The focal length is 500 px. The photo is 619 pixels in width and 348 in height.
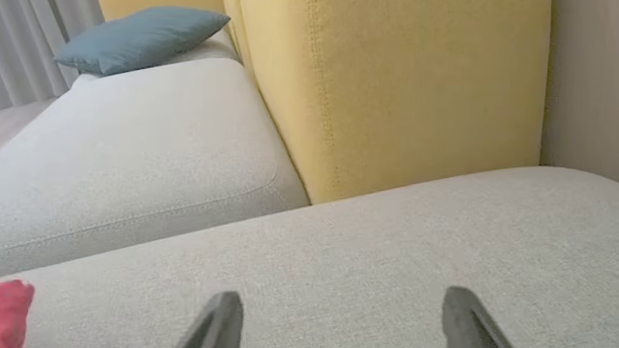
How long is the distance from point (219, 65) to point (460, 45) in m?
1.059

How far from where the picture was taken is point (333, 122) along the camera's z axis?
61.5 centimetres

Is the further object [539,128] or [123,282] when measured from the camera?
[539,128]

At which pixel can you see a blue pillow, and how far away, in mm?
[144,35], 1730 mm

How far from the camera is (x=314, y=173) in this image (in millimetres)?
682

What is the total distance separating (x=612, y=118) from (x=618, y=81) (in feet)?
0.137

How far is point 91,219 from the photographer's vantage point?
658 millimetres

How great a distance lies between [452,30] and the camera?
58.2 centimetres

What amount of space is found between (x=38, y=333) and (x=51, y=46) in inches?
144.42

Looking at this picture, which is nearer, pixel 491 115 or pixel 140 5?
pixel 491 115

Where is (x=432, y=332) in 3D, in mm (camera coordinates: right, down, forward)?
(75, 97, 292)

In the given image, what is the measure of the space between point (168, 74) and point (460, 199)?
1.154 m

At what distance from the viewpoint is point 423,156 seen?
627mm

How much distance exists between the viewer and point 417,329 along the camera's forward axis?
297 mm

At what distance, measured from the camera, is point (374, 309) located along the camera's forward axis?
1.051 feet

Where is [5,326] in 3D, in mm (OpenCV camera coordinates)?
(-129, 64, 207)

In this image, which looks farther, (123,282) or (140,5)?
(140,5)

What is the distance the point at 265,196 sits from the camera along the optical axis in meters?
0.693
